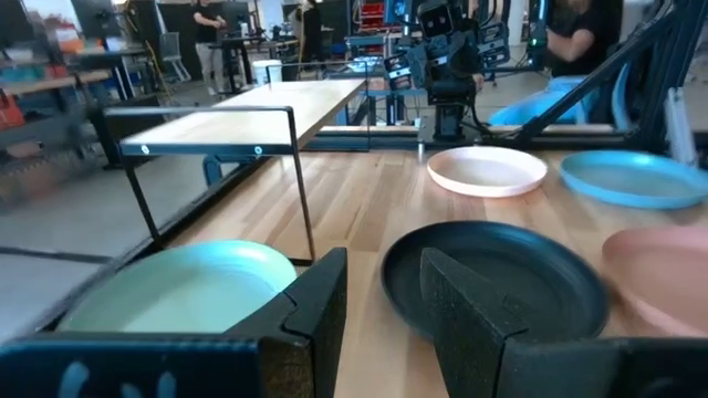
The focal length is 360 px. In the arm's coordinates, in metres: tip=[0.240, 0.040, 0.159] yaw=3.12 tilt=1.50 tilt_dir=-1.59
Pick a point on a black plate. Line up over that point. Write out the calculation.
Black plate: pixel (534, 270)
Spot straight below the gripper: below the image
Error right in the image ≈ 0.164 m
Error up in the image ≈ 0.215 m
Image right, in the arm's axes = (cos(yaw), sin(yaw)) = (cos(3.12), sin(3.12)) = (-1.000, 0.022)
Image up, in the arm's axes = (-sin(yaw), cos(yaw)) = (-0.022, -1.000)
Move = error right * image right + error up * image up = 0.164 * (-1.000, 0.022) + 0.215 * (-0.022, -1.000) = (-0.169, -0.211) m
New position = tip + move = (0.240, 0.040) + (-0.169, -0.211) = (0.071, -0.171) m
Length of the move = sqrt((-0.169)^2 + (-0.211)^2) = 0.270 m
Lined up before moving (within 0.02 m)? 0.270 >= 0.02, so no
